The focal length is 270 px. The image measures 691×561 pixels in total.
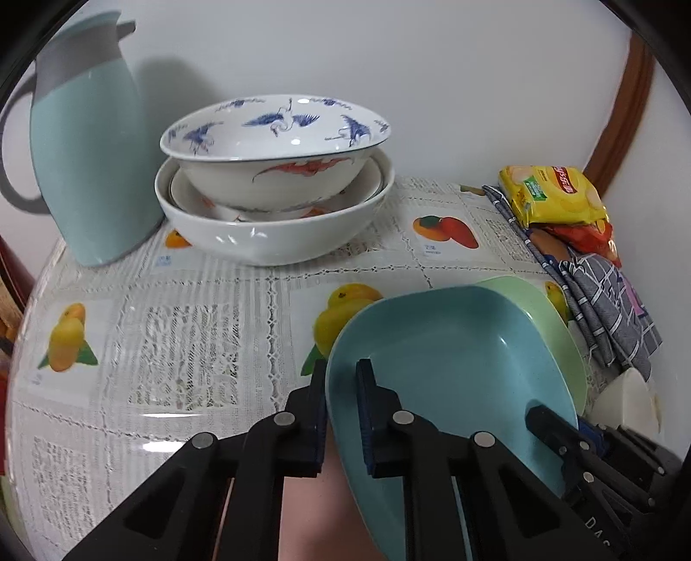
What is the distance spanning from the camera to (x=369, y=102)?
0.26 m

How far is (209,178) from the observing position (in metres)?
0.14

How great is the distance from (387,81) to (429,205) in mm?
168

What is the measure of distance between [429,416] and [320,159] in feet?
0.50

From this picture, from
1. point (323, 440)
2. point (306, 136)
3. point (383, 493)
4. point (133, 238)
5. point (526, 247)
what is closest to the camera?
point (323, 440)

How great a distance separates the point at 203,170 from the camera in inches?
5.05

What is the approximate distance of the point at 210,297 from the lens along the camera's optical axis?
17.9 cm

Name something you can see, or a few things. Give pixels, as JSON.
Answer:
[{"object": "pale blue jug", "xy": [87, 143]}]

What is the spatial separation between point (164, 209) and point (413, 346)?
6.98 inches

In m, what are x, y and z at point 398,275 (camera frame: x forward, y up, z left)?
(0.215, 0.021, -0.048)

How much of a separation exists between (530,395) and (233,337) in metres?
0.20

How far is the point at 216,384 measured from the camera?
5.71 inches

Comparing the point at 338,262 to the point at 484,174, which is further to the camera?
the point at 484,174

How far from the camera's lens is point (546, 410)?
0.375ft

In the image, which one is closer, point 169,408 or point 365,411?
point 365,411

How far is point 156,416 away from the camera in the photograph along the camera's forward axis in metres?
0.12

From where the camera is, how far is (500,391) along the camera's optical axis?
0.448ft

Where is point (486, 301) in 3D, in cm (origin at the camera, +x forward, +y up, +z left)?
(14.8, -0.1, -9.0)
